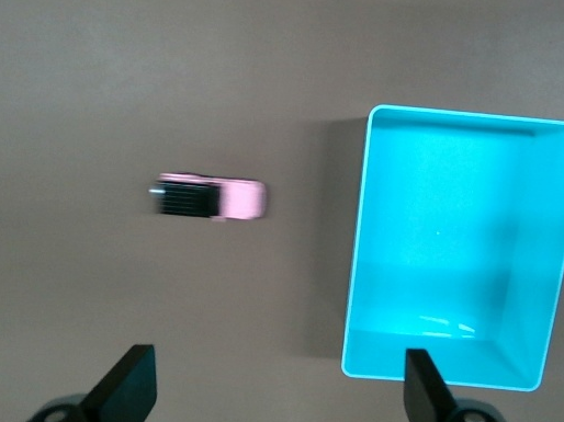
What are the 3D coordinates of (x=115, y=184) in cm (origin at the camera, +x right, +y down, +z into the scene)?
(-22.3, -3.6, 58.7)

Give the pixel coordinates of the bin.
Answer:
(358, 265)

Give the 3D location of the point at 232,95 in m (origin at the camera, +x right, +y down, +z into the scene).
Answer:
(-0.063, -0.148, 0.548)

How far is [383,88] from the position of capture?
529 mm

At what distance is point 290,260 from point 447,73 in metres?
0.320

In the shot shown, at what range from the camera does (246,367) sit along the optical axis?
63.2 centimetres

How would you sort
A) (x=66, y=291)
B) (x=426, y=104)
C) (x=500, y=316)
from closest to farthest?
(x=426, y=104), (x=500, y=316), (x=66, y=291)

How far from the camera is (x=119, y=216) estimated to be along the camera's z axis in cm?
59.7

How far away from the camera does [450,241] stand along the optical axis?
1.852 ft

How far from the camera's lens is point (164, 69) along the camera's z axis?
21.59 inches

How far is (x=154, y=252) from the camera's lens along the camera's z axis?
23.78 inches

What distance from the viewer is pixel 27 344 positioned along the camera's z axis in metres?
0.652

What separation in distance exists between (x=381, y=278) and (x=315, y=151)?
0.652 ft

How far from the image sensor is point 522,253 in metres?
0.542

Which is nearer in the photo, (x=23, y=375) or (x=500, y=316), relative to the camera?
(x=500, y=316)

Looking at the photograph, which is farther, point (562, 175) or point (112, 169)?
point (112, 169)

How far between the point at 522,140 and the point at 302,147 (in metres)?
0.288

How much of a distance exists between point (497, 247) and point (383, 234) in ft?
0.519
